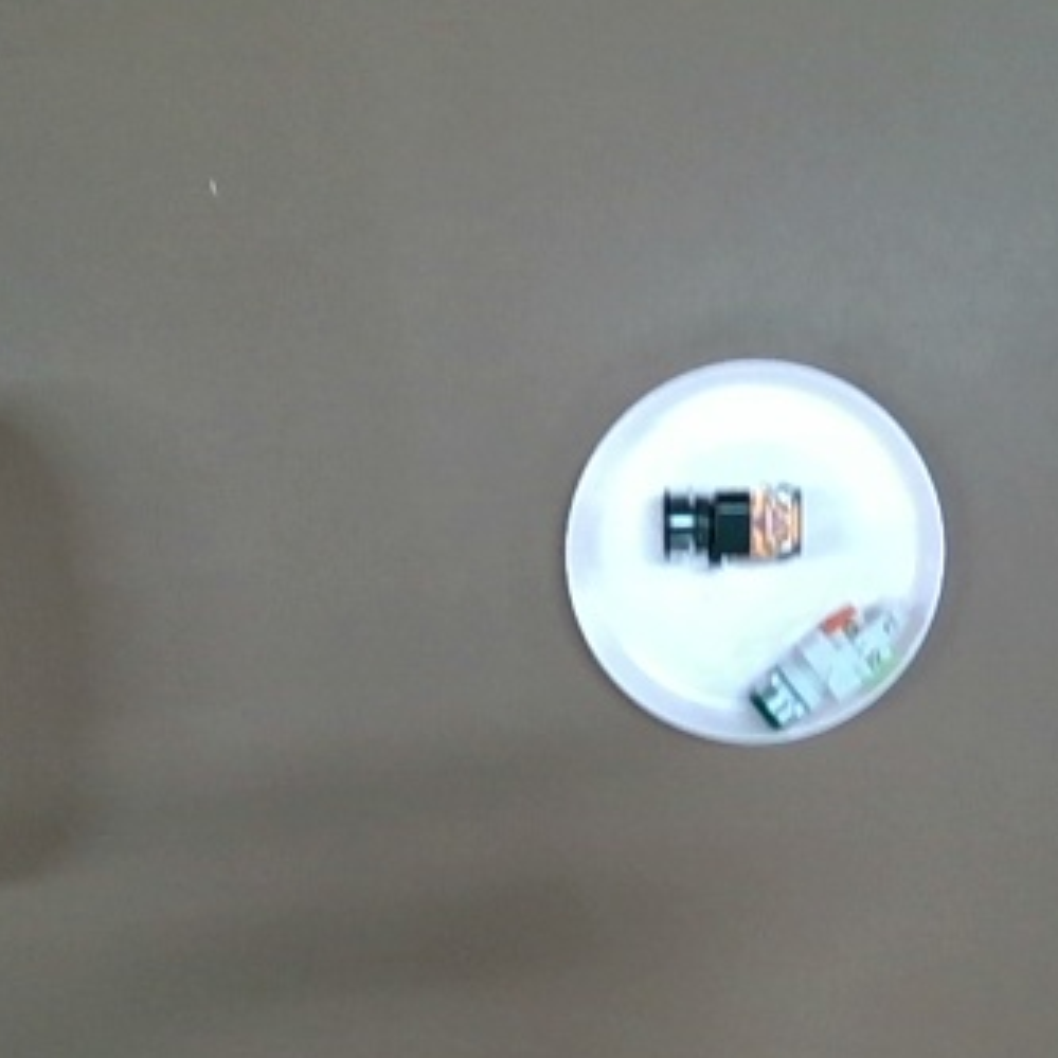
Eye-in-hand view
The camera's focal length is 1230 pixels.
Width-wise, the white plate located at (681, 633) comes in at 18.4 cm.
The range from the camera to the white plate located at (681, 633) is 62.0 cm.
